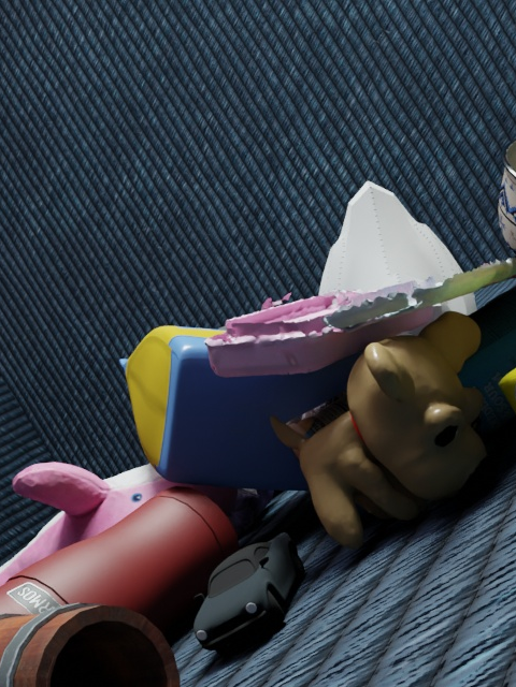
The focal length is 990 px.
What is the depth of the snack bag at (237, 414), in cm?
73.8
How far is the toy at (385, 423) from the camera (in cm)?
51.4
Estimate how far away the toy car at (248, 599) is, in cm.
51.9
